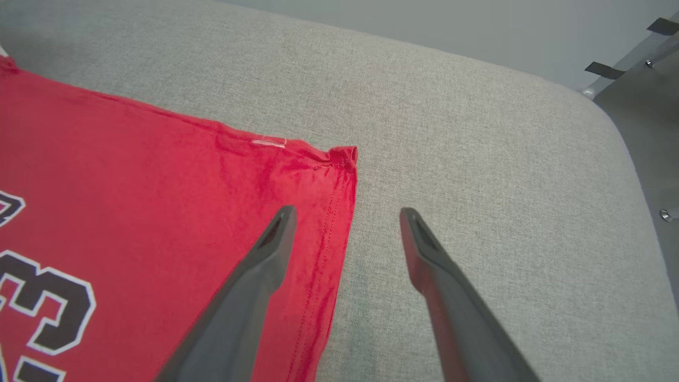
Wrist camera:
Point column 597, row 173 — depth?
24.8 centimetres
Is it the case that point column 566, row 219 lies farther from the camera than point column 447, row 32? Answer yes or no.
no
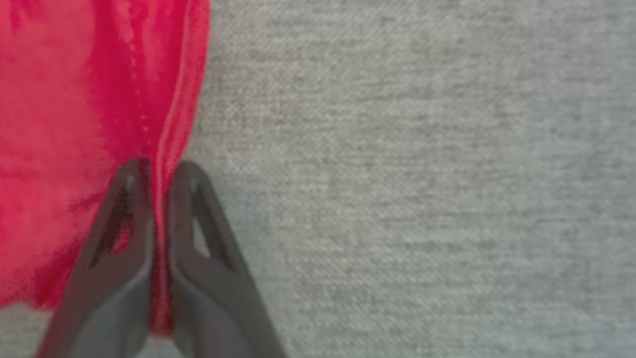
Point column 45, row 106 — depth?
9.1 centimetres
